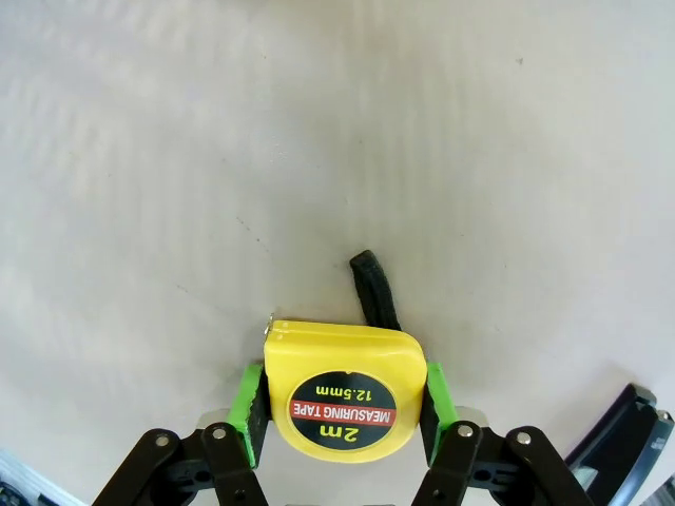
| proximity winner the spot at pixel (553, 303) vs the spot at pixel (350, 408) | the spot at pixel (350, 408) |
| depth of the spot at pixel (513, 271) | 142 millimeters |
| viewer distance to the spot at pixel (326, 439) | 127 millimeters |
